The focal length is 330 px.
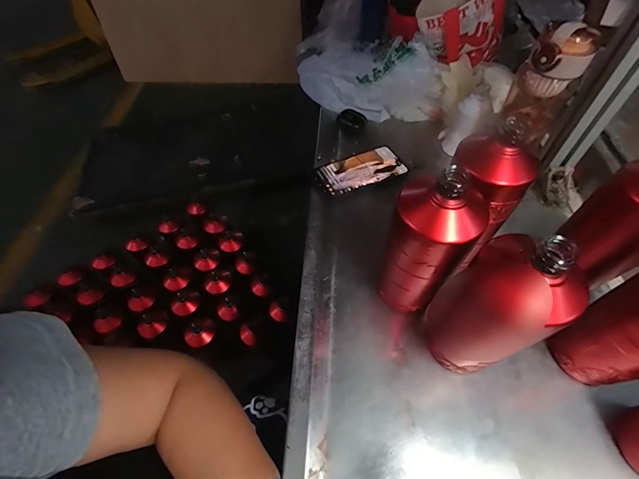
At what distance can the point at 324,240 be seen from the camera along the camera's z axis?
49.4 cm

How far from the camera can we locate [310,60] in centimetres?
79.3

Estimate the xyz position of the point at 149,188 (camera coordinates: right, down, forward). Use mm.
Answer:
(-775, -231, 1482)

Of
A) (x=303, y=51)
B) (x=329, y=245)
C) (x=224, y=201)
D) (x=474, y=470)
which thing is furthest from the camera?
(x=224, y=201)

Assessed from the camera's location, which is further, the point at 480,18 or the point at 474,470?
the point at 480,18

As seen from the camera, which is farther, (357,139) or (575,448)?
(357,139)

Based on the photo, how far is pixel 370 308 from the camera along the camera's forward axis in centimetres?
44.2

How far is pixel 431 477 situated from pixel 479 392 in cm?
10.5

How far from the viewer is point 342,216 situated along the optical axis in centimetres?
51.8

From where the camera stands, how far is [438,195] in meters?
0.29

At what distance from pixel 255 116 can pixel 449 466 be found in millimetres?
1922

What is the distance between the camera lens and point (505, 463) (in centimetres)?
33.9

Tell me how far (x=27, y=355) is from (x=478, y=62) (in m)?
0.81

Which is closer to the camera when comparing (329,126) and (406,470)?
(406,470)

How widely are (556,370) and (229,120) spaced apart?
1886 millimetres

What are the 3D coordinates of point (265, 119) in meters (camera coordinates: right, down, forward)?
(-0.325, -0.718, 1.951)

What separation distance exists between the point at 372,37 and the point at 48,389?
0.88 m

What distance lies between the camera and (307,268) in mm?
466

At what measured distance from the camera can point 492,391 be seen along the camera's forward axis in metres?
0.37

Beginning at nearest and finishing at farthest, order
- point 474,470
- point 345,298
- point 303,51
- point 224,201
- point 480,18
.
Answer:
1. point 474,470
2. point 345,298
3. point 480,18
4. point 303,51
5. point 224,201

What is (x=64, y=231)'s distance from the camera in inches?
55.22

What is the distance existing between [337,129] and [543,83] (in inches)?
13.69

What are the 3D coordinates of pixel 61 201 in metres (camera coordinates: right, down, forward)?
(-1.201, -0.179, 1.512)
